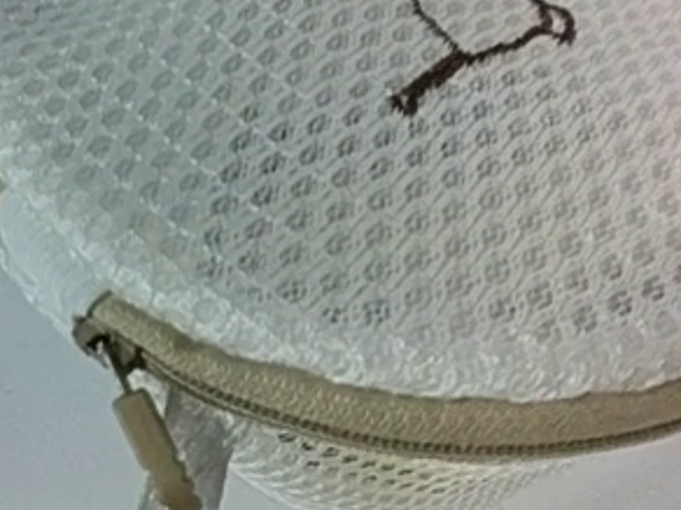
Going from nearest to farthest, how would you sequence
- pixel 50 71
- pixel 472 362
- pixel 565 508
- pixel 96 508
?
pixel 472 362, pixel 50 71, pixel 565 508, pixel 96 508

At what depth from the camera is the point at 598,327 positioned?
0.281ft

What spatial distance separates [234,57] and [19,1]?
3.8 cm

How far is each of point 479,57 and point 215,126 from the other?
1.54 inches

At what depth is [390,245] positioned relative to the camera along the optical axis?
0.301ft

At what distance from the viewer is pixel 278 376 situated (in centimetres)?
8.4

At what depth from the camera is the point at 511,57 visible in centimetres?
11.1

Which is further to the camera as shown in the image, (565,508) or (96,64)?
(565,508)

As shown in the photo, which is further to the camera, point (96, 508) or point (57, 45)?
point (96, 508)

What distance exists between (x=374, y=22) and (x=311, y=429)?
6.1 cm

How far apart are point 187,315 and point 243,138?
1.03 inches

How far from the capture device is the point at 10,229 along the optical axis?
9.8 cm

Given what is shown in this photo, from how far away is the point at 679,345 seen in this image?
0.085m

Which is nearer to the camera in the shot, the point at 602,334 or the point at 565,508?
the point at 602,334

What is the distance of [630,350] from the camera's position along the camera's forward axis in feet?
0.277

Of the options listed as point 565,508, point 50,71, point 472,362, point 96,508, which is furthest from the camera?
point 96,508

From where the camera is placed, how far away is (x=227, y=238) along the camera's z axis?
0.091 meters

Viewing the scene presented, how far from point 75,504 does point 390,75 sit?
0.269 m

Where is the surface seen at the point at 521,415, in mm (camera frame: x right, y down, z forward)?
(19, 17, 83)

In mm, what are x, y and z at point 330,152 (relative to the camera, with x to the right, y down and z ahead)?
(-1, -13, 100)

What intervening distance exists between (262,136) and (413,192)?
0.021 metres

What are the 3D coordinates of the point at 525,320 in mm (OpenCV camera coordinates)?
(20, 7, 86)

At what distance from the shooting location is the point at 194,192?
0.310 feet
